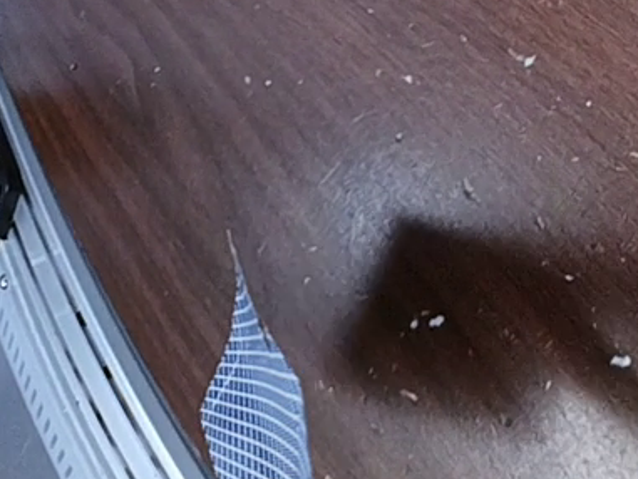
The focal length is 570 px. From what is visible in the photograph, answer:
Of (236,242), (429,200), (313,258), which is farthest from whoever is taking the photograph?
(236,242)

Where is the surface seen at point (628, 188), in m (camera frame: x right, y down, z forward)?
(0.070, -0.011, 0.115)

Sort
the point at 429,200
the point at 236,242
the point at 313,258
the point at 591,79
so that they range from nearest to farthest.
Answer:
the point at 591,79 < the point at 429,200 < the point at 313,258 < the point at 236,242

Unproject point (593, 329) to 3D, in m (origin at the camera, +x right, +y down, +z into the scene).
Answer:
(0.065, 0.022, 0.123)

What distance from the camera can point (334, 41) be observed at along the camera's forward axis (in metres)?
0.164

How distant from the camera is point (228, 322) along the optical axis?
0.664ft

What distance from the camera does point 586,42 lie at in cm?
11.8

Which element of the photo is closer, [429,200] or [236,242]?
[429,200]

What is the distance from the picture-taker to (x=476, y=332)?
0.142 m

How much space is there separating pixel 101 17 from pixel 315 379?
0.198m

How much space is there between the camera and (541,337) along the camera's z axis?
0.131 meters

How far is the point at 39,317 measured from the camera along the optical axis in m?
0.312

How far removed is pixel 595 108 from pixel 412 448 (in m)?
0.104

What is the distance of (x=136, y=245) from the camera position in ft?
0.779

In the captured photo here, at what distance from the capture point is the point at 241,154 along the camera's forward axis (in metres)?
0.192

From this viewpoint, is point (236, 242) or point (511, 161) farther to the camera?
point (236, 242)

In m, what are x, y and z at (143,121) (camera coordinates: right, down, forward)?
(-0.074, -0.050, 0.229)

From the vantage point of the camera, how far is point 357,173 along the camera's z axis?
0.162 metres

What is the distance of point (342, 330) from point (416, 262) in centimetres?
3.3

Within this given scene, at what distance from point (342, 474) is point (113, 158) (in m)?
0.168

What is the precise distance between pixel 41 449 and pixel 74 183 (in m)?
0.185

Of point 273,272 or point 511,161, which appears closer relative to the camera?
point 511,161

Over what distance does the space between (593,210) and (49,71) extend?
0.943 ft
